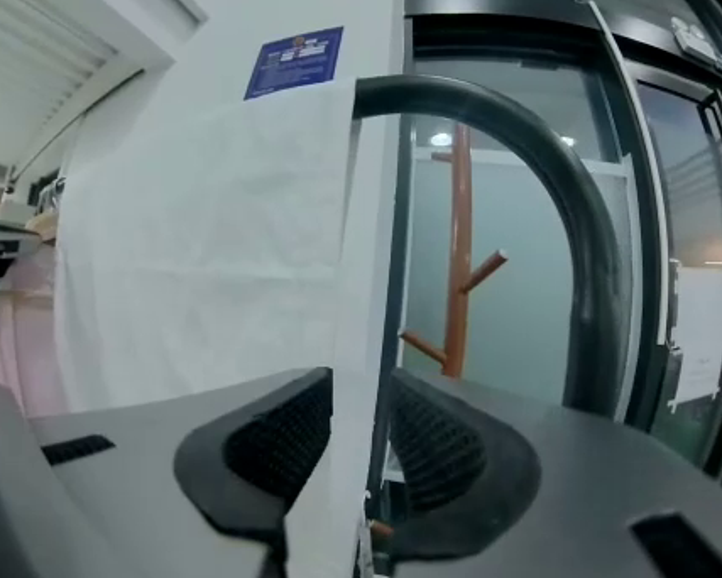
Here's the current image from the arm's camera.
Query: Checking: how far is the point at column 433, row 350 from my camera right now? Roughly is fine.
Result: Around 360 millimeters.
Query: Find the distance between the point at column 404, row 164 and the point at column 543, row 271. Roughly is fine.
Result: Close to 591 millimeters.
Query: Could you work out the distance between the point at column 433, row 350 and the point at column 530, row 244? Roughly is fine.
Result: 660 millimeters or so.
